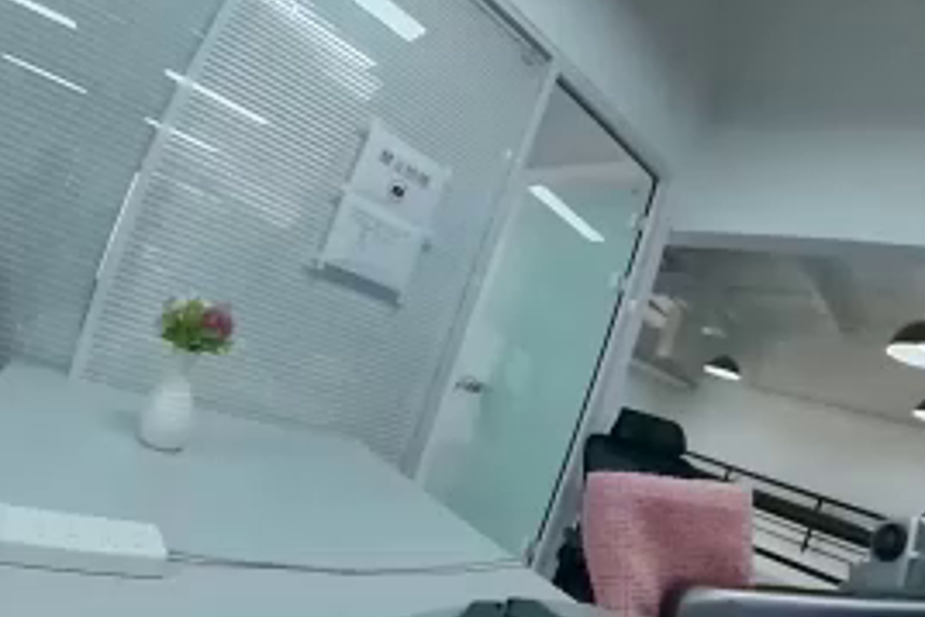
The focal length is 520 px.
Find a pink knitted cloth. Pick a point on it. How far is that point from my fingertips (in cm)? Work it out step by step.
Where the fingertips would meet: at (553, 586), depth ≈ 11.0 cm
Pink knitted cloth: at (654, 535), depth ≈ 16.4 cm
Ahead = object depth − fingertip depth = 16.4 − 11.0 = 5.4 cm
Right of the fingertips ≈ 3.7 cm
Down from the fingertips ≈ 0.9 cm
Straight-line distance = √(ahead² + right² + down²) = √(5.4² + 3.7² + 0.9²) = 6.6 cm
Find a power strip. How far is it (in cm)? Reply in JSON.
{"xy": [50, 542], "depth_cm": 42.3}
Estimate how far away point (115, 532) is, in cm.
50.7
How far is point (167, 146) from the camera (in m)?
1.174
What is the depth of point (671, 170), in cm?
275.0
